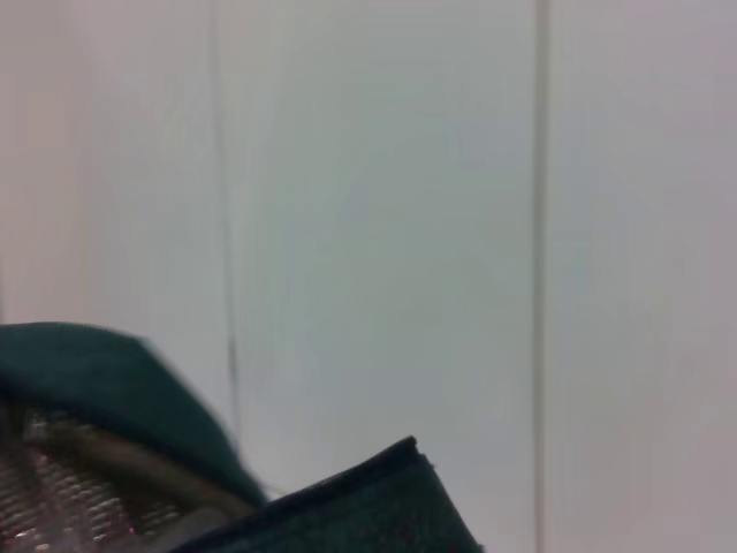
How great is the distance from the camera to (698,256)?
38.1cm

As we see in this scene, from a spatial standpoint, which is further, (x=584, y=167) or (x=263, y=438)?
(x=263, y=438)

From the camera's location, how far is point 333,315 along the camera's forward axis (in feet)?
1.909

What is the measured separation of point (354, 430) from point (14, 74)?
0.724 meters

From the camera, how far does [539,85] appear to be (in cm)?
43.0

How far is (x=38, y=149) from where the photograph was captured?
3.056 ft

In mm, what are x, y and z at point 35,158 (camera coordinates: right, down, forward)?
(-457, -161, 943)

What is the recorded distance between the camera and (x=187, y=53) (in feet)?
2.213

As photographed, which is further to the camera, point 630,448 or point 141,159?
point 141,159

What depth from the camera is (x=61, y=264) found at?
92.8 centimetres

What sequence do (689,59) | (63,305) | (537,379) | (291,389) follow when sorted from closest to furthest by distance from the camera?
(689,59) → (537,379) → (291,389) → (63,305)

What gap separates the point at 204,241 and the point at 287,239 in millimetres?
127

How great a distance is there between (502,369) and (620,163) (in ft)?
0.516

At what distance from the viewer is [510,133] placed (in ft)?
1.467

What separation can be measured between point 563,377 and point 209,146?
0.405m

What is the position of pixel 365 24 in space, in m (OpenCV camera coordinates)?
(-0.008, -0.187, 0.516)

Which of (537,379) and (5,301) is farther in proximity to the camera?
(5,301)

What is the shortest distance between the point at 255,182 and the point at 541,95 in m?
0.291

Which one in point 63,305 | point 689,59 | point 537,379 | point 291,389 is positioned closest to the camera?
point 689,59

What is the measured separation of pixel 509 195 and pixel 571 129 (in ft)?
0.190

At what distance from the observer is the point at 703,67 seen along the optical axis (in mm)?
366

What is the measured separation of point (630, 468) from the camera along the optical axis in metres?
0.425

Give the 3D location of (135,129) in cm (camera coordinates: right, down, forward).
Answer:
(-26.1, -16.1, 75.9)
